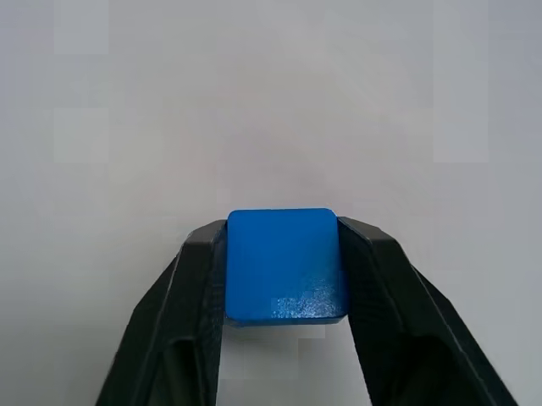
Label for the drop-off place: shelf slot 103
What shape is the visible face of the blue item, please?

Roughly square, with rounded corners

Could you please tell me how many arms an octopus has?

An octopus has eight arms.

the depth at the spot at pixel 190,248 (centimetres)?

Around 7.2 centimeters.

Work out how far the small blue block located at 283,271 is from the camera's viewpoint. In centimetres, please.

Around 8.7 centimeters.

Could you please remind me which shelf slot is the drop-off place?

The drop-off place is shelf slot 103.

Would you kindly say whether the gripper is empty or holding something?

The gripper is holding something between its fingers.

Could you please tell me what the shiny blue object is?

A block

